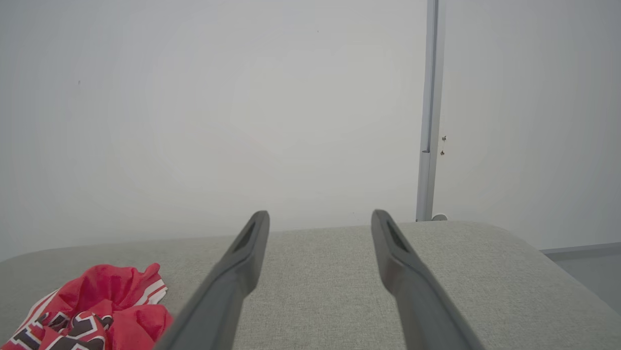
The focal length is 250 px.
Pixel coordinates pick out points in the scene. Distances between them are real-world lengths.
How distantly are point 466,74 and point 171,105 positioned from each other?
0.69 m

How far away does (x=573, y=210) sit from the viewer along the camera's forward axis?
68.9cm

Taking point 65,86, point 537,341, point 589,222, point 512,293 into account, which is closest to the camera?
point 537,341

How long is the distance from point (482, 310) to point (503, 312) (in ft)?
0.07

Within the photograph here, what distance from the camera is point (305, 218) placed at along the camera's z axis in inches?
25.76

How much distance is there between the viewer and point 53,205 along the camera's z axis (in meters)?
0.65

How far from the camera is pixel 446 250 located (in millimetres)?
396

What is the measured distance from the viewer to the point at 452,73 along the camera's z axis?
0.58 m

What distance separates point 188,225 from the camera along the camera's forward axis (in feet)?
2.17

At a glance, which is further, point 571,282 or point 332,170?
point 332,170

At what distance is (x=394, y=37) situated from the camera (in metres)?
0.53

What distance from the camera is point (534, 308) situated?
276 millimetres

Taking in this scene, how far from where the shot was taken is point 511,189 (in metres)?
0.67

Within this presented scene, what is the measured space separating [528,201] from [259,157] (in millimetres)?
747

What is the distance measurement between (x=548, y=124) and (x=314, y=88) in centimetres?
61.0

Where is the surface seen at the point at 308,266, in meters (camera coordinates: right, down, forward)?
(-0.003, 0.137, 0.376)

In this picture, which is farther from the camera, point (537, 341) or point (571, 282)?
point (571, 282)

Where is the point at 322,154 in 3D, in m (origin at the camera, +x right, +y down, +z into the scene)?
(0.030, -0.050, 0.604)

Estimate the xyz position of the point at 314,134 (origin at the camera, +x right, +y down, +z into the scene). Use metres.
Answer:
(0.010, -0.094, 0.590)

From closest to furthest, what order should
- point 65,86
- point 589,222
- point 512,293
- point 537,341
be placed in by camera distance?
point 537,341, point 512,293, point 65,86, point 589,222

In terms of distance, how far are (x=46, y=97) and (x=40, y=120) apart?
61mm

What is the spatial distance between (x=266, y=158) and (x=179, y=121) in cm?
21.6

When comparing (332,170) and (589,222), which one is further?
(589,222)
